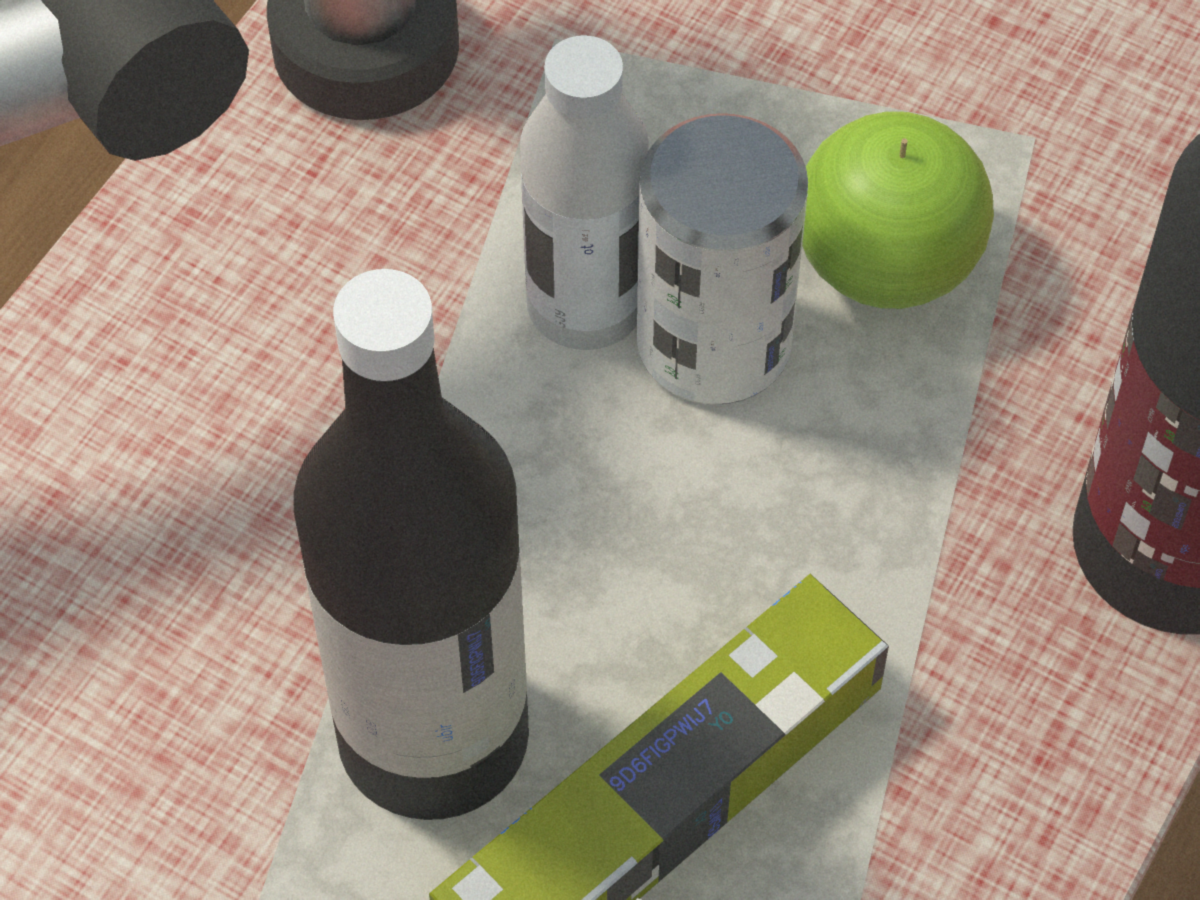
Operator: closest to cam between the can at 719,256 and the bottle at 413,569?
Robot: the bottle
Operator: Depth estimate for the surface at 1007,777, please. (in cm)
Robot: 112.4 centimeters
Operator: camera to the surface at 757,228 distance pls
(in cm)
Robot: 110.9 centimeters
Operator: Check if the surface at 364,13 is closer to camera than the surface at 120,131. True or false?
Robot: false
